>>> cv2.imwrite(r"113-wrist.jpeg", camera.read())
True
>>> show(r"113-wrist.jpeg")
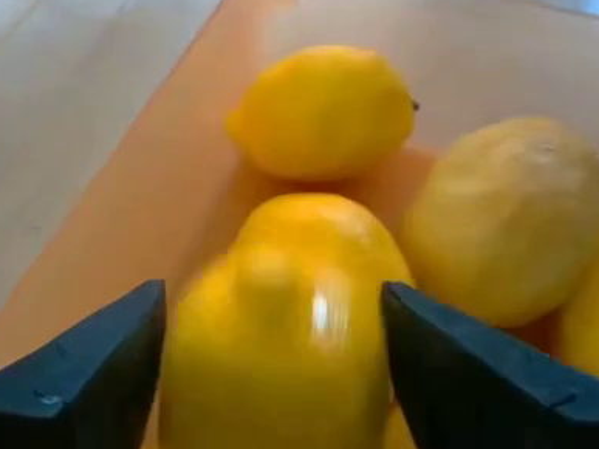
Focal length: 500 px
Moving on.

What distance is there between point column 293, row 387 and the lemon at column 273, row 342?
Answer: 0.8 centimetres
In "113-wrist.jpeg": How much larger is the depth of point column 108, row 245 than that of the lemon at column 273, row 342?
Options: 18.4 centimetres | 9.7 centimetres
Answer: 9.7 centimetres
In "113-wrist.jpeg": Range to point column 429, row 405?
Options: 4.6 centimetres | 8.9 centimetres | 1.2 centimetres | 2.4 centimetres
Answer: 8.9 centimetres
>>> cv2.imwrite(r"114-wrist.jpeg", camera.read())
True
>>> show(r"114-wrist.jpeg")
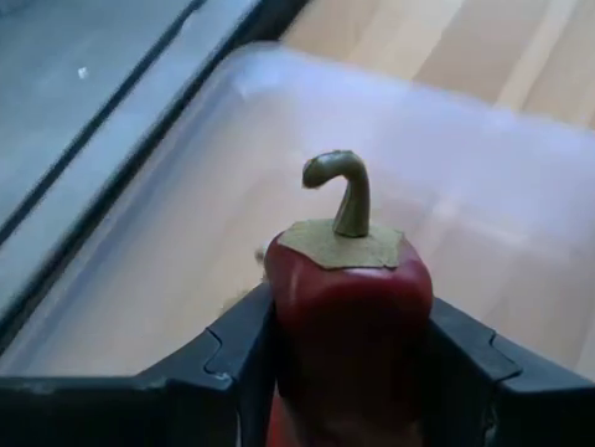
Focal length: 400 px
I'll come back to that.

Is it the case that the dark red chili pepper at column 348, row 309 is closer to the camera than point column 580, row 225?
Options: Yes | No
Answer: Yes
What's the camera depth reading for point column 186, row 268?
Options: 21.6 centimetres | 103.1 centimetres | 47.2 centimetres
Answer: 21.6 centimetres
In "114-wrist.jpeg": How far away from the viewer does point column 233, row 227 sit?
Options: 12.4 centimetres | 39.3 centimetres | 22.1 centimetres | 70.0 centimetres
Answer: 22.1 centimetres
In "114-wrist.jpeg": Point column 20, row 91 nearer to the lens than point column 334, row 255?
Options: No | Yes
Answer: No
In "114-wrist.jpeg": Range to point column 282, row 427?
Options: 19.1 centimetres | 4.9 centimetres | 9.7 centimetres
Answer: 9.7 centimetres
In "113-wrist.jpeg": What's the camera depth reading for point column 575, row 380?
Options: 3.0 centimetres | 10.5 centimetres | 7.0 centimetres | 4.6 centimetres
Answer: 7.0 centimetres
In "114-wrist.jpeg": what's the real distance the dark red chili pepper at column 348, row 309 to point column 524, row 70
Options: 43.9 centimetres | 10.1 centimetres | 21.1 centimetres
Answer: 21.1 centimetres
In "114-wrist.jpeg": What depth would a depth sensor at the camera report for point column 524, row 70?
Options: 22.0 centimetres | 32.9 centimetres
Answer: 22.0 centimetres
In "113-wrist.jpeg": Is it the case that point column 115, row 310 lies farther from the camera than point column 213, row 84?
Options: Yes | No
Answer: No
